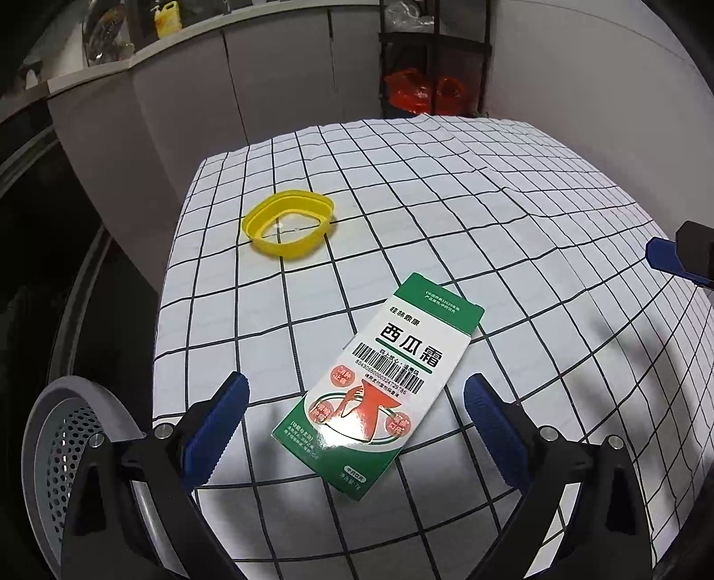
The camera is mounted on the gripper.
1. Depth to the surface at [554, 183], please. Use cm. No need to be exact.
Its depth is about 28 centimetres.
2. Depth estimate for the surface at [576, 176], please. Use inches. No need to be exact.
12 inches or so.
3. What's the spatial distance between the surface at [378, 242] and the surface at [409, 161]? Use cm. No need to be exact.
The distance is about 15 centimetres.
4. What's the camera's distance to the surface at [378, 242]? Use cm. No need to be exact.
22 centimetres from the camera.
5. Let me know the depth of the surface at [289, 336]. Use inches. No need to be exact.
I'd say 7 inches.
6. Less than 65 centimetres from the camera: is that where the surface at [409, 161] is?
Yes
